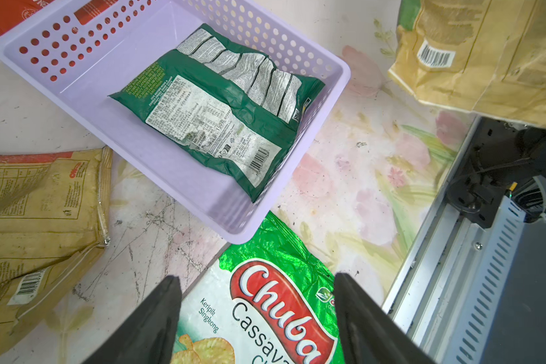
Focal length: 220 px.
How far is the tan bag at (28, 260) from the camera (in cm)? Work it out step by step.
Physical size ≈ 19.0 cm
Opposite edges: (28, 155), (28, 331)
Apparent size = 331 − 155 = 176 px
Distance = focal length × physical size ÷ apparent size = 220 × 19.0 ÷ 176 = 23.8 cm
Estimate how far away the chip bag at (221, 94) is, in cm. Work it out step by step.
Physical size ≈ 16.8 cm
Opposite edges: (182, 148), (254, 50)
Apparent size = √((254 − 182)² + (148 − 50)²) = 122 px
Distance = focal length × physical size ÷ apparent size = 220 × 16.8 ÷ 122 = 30.3 cm
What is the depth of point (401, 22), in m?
0.248
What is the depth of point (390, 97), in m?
0.389
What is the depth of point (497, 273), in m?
0.315
